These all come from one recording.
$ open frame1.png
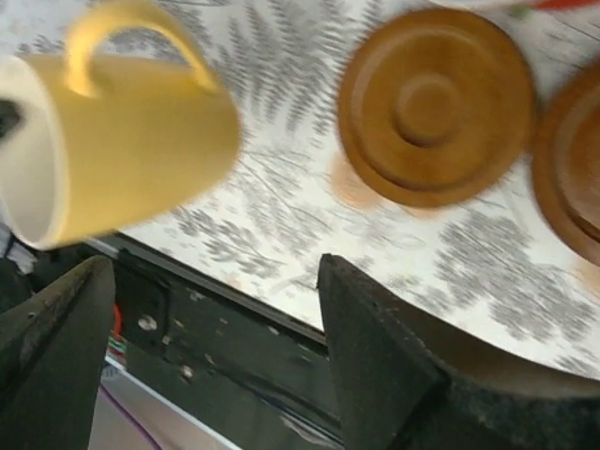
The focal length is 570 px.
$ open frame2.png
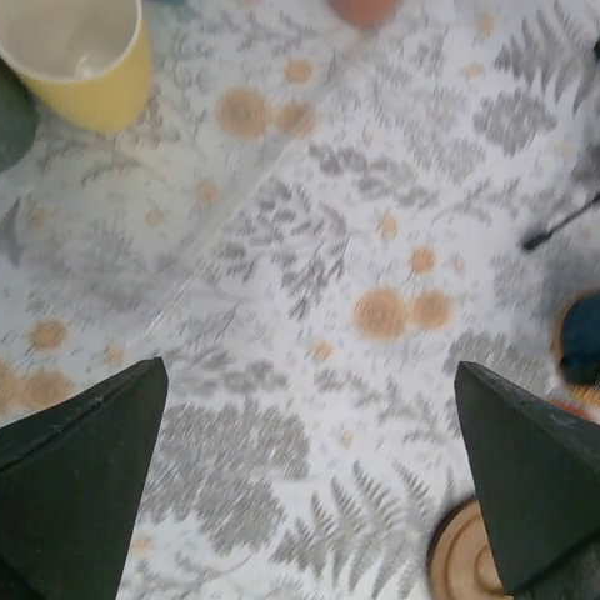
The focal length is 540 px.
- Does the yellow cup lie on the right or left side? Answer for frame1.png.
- Left.
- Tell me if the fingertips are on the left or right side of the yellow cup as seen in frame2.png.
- Right.
